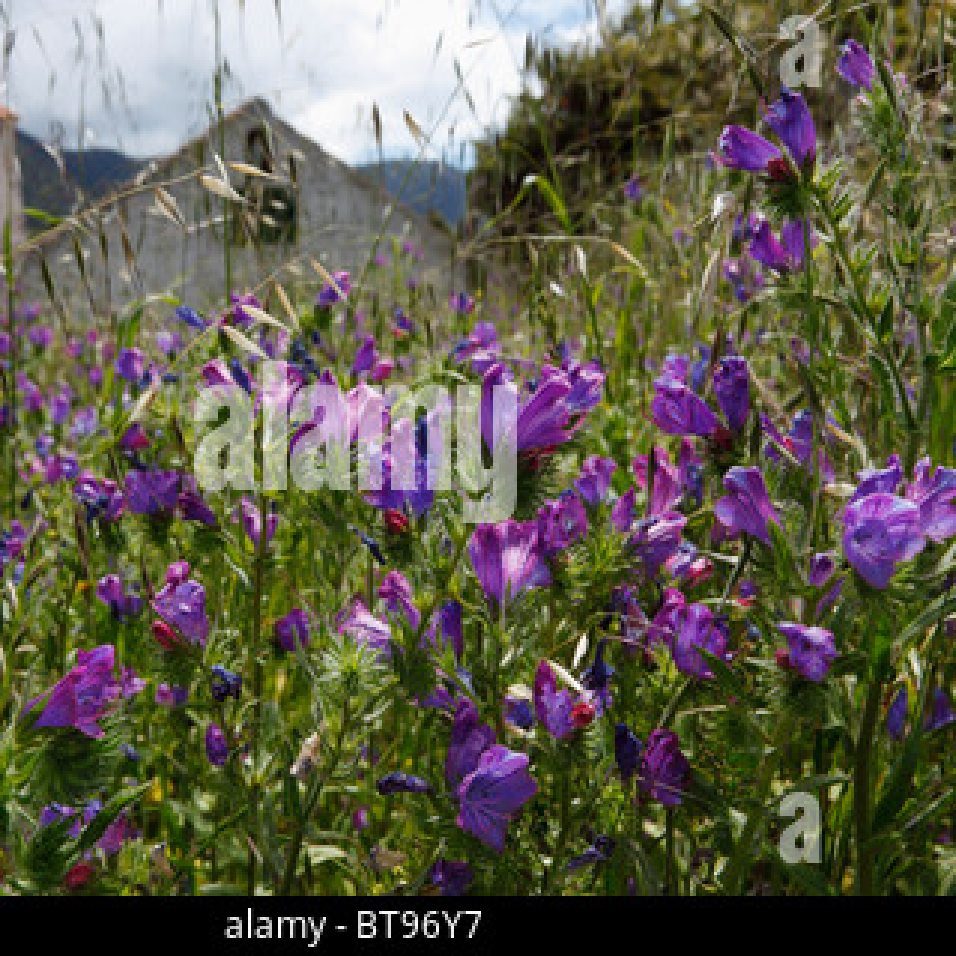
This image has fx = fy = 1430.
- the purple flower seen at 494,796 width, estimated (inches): 0.8
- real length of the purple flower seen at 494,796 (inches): 1.2
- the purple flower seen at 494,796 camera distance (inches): 18.8
